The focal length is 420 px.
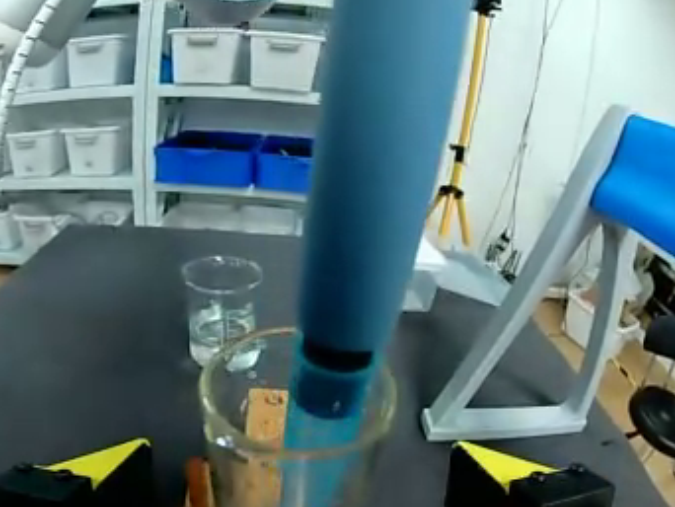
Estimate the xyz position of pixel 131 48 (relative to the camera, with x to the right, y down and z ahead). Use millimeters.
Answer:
(-893, -955, 1547)

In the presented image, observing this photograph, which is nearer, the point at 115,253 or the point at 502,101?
the point at 115,253

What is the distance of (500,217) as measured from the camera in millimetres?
2496

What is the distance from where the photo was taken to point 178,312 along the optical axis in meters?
0.410

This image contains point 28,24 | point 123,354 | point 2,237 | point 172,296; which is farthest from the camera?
point 2,237

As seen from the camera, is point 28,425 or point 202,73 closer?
point 28,425

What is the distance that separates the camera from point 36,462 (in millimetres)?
205

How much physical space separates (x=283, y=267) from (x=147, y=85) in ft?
4.564

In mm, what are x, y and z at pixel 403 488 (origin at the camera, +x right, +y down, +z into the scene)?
(48, 159, 250)

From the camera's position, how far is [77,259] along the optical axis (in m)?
0.482

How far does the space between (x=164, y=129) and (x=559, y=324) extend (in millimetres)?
2368

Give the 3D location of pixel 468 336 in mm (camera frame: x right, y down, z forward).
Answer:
(149, 90, 448)

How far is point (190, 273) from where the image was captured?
0.328 metres

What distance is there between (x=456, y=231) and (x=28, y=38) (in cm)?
243.8

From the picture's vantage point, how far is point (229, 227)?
1.955m

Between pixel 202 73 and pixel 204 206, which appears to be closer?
pixel 202 73

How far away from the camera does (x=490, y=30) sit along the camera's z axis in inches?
79.90

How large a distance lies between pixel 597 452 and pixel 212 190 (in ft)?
5.268

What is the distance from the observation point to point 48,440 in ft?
0.741

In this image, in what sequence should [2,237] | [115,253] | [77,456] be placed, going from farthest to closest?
[2,237], [115,253], [77,456]

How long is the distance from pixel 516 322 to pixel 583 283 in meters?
2.646

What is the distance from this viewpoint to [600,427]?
32.1 cm

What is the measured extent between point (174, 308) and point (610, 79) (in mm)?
2991
